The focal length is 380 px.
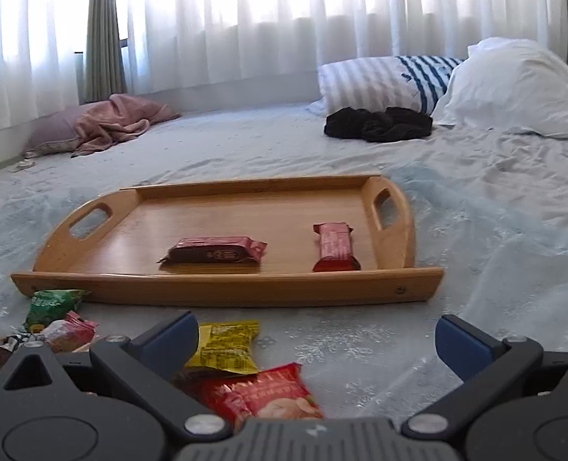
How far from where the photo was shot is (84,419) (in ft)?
0.179

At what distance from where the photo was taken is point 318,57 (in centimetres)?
160.3

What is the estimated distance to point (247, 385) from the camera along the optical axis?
161 millimetres

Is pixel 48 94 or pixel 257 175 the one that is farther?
pixel 48 94

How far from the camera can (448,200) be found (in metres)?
0.379

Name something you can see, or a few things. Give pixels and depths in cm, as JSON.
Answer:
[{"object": "red pouch", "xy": [266, 391], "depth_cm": 15.6}]

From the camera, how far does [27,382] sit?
0.232 ft

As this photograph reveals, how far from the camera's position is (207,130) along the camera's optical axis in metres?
1.195

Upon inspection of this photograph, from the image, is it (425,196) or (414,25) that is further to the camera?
(414,25)

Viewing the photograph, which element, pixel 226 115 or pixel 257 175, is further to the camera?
pixel 226 115

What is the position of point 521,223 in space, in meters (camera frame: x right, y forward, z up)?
(0.237, 0.333, 0.007)

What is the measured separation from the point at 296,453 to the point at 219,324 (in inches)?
8.06

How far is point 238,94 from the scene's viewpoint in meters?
1.731

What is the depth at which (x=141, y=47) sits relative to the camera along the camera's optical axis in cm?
166.8

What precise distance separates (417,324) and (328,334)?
0.195 ft

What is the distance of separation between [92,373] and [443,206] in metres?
0.377

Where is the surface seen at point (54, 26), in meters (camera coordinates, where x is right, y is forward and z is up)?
(-1.007, 1.248, 0.852)

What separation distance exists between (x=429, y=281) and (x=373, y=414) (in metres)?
0.115
